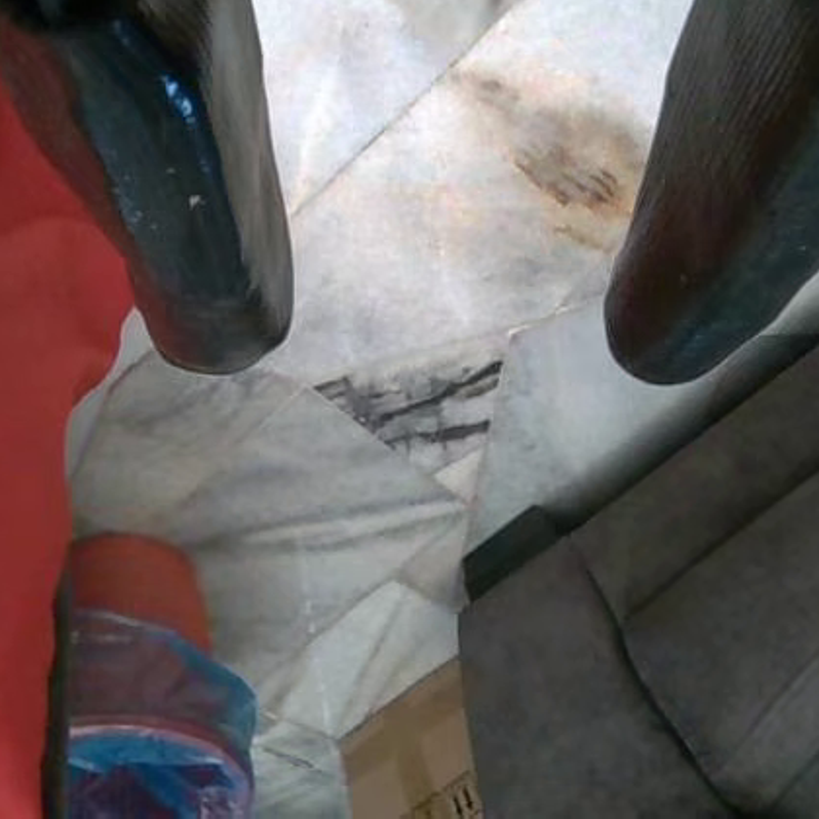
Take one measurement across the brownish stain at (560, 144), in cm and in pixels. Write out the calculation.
Real size ≈ 9.2 cm
Edges: (521, 171), (606, 115)
Apparent size = √((606 - 521)² + (171 - 115)²) = 102 px
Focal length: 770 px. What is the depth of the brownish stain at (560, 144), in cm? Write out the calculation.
Distance from the camera = focal length × real size / apparent size = 770 × 9.2 / 102 = 69.5 cm
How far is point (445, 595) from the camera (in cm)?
100.8
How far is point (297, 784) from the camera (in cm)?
116.9
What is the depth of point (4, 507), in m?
0.347
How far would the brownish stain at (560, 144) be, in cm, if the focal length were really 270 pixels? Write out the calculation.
Distance from the camera = focal length × real size / apparent size = 270 × 9.2 / 102 = 24.4 cm
